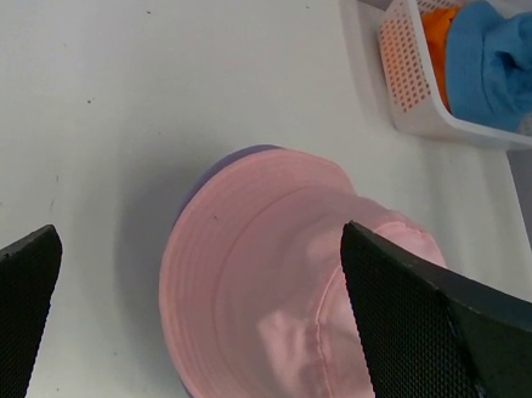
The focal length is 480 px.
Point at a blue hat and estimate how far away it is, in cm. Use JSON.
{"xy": [509, 64], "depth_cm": 69.3}
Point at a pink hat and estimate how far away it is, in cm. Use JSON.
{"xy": [261, 328], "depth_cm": 29.4}
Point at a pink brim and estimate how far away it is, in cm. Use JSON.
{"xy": [209, 227], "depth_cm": 35.1}
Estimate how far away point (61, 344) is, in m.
0.415
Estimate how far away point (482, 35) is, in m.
0.697
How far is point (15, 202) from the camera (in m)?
0.436
